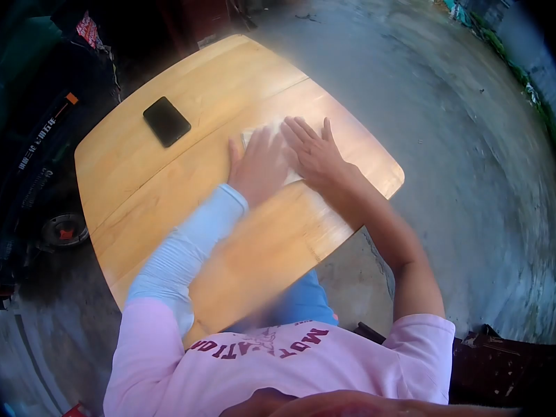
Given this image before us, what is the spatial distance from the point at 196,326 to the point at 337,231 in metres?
0.32

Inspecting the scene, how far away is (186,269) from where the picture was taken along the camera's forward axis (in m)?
0.29

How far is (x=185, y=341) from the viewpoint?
0.31 meters

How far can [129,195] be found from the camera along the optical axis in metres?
0.39

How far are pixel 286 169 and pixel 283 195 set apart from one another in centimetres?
4.8

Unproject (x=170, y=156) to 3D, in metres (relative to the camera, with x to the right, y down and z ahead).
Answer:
(-0.231, -0.115, 0.412)

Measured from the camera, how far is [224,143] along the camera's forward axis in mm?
413

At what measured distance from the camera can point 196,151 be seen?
0.41 m

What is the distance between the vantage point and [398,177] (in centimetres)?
40.3

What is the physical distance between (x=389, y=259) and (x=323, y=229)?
0.13m

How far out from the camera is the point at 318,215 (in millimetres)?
374

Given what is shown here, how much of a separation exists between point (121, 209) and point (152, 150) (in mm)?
156

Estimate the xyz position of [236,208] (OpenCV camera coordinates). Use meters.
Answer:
(-0.066, 0.001, 0.334)

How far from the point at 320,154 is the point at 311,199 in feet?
0.27

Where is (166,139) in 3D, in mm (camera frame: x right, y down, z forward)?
(-250, -159, 417)

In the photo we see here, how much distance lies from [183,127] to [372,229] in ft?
1.45

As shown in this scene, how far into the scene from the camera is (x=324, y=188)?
1.194 ft

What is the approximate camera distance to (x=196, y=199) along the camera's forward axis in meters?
0.39
